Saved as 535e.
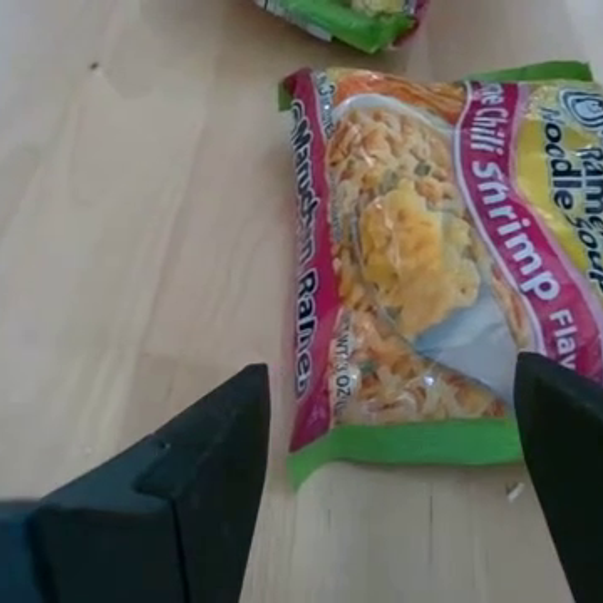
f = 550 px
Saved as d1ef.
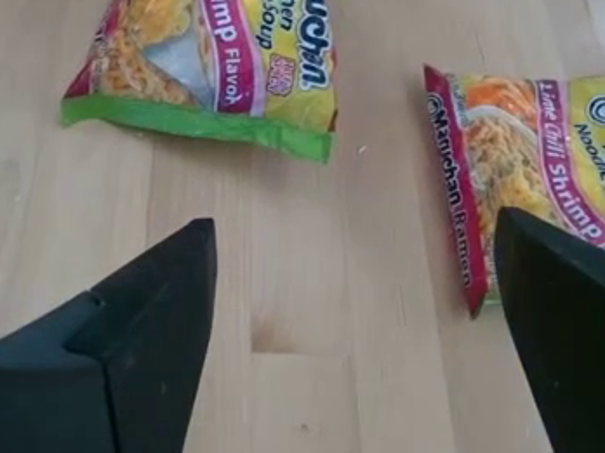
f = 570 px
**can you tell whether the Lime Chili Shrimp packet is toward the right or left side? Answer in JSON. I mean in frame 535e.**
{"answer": "right"}

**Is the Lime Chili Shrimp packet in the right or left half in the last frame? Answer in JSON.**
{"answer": "left"}

